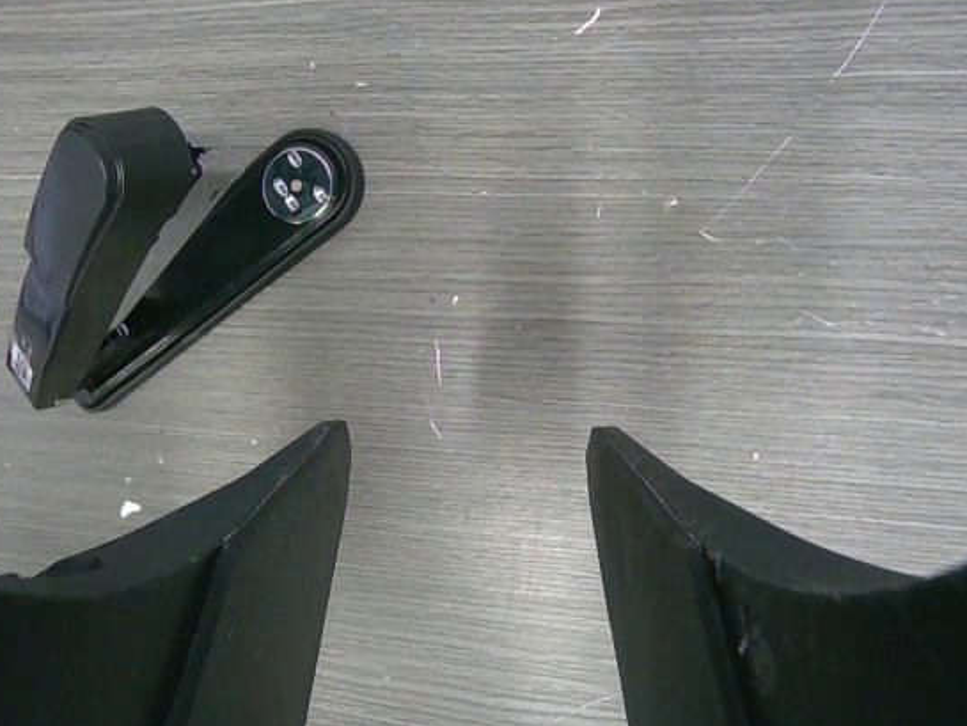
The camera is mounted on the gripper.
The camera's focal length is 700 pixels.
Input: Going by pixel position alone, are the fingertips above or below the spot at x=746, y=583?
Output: above
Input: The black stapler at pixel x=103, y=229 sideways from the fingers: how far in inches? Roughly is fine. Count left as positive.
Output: 4
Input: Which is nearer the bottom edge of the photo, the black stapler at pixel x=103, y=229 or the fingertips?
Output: the fingertips
